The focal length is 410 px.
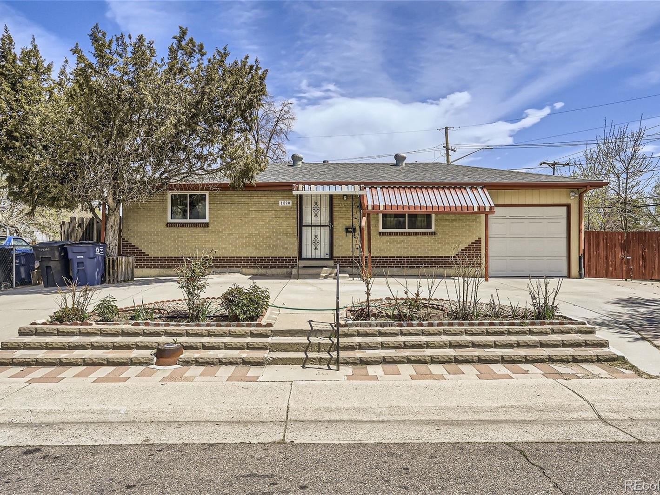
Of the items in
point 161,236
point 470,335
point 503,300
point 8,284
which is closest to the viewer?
point 470,335

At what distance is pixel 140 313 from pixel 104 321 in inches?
21.0

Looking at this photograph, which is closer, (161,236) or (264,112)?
(161,236)

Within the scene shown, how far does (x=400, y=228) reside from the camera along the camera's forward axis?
13319 millimetres

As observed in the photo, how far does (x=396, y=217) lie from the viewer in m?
13.3

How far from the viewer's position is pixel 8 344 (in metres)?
5.72

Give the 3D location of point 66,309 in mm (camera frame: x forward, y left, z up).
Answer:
(6272, 4005, -935)

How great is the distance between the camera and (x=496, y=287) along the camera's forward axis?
1028 cm

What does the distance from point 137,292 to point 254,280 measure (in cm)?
324

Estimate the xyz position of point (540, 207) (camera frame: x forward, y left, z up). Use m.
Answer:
(13.35, -6.76, 1.28)

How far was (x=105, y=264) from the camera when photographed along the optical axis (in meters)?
11.2

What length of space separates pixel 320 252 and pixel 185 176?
467cm

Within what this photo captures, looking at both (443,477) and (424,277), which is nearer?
(443,477)

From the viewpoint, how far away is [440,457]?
3219 mm

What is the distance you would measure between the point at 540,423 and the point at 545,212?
437 inches

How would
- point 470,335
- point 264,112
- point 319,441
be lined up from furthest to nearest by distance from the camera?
point 264,112 > point 470,335 > point 319,441

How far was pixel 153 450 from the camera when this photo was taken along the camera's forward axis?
11.0 feet

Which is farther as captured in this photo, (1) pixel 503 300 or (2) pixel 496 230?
(2) pixel 496 230

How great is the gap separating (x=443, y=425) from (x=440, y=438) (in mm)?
260

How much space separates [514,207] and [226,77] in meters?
9.55

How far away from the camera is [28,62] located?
36.5 feet

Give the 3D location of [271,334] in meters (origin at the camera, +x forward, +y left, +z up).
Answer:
(5.87, 0.82, -1.23)

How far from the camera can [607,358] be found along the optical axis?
5496mm
